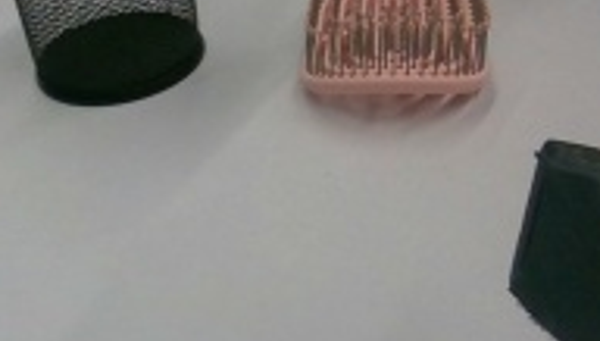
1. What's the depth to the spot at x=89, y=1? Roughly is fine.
11 inches or so.
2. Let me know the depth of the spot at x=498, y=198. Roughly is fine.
9 inches, roughly.
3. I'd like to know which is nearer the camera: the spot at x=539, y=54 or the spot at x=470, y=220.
The spot at x=470, y=220 is nearer the lens.
